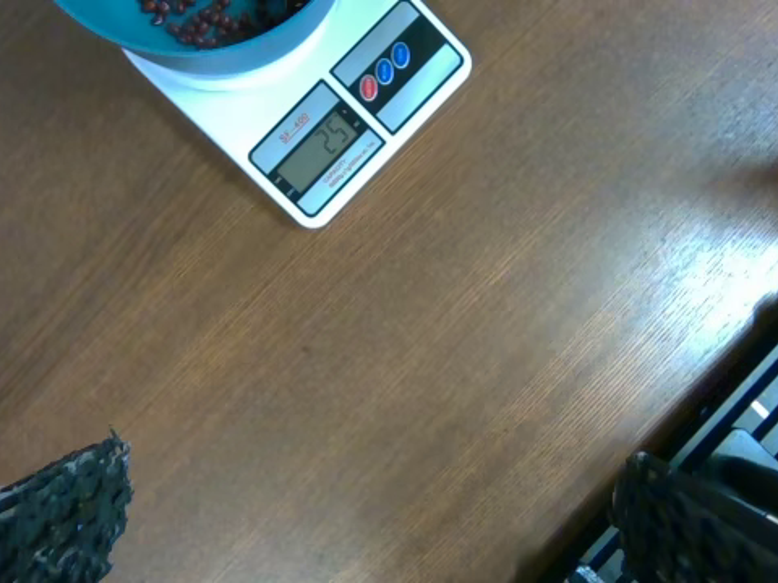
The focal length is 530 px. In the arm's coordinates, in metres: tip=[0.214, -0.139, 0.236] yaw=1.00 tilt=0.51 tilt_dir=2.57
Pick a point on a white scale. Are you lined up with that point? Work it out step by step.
White scale: pixel (310, 128)
Where the gripper would land: (380, 364)
Error right in the image ~ -0.045 m
Error up in the image ~ 0.147 m
Image right, in the arm's axes = (cos(yaw), sin(yaw)) = (cos(1.00), sin(1.00)) = (0.540, 0.841)
Image up, in the arm's axes = (-sin(yaw), cos(yaw)) = (-0.841, 0.540)
Move = error right * image right + error up * image up = -0.045 * (0.540, 0.841) + 0.147 * (-0.841, 0.540) = (-0.148, 0.042) m
Target = tip + move = (0.214, -0.139) + (-0.148, 0.042) = (0.066, -0.097) m
Length of the move = sqrt((-0.148)**2 + 0.042**2) = 0.154 m
Lined up (within 0.02 m)? 0.154 >= 0.02, so no
